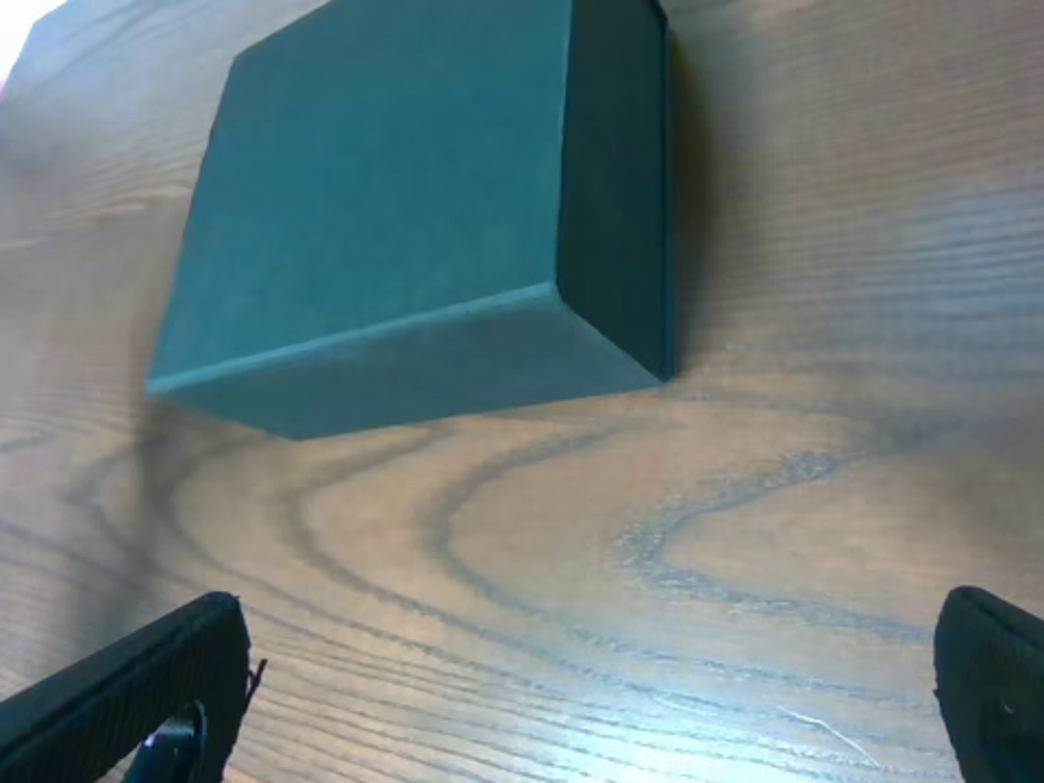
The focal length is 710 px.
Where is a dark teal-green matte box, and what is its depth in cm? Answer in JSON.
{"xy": [420, 281], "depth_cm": 22.4}
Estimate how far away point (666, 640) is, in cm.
23.7
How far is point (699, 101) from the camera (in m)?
0.302
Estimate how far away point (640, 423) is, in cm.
26.7
